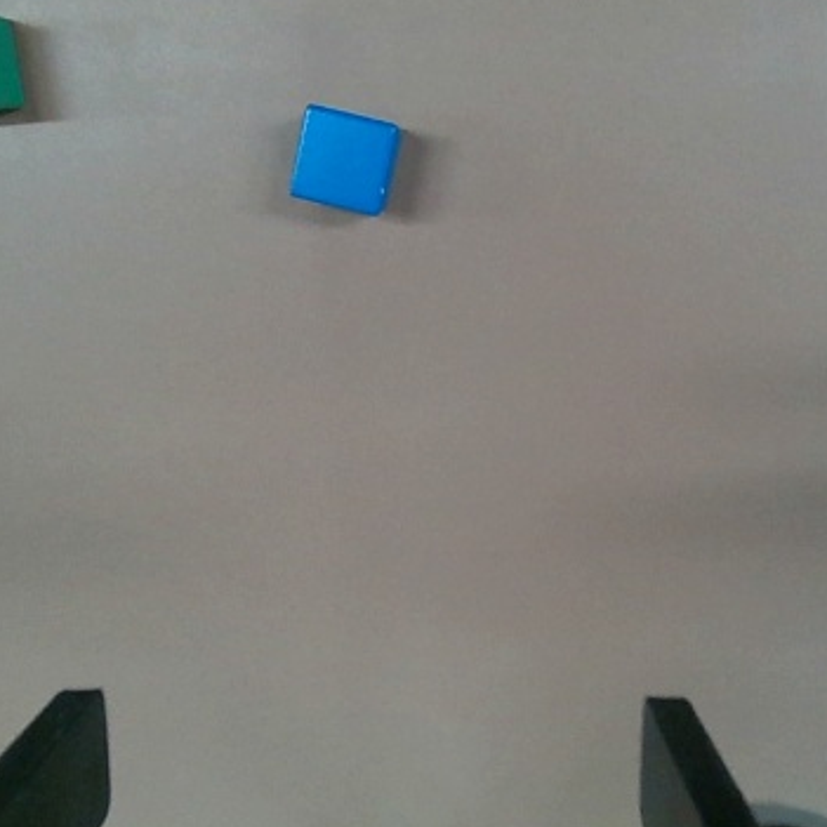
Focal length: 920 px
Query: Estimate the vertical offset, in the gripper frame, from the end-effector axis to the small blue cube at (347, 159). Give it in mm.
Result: 143 up
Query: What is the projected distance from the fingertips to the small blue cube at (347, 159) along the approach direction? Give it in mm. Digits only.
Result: 342
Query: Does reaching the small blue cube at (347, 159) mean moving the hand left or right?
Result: left
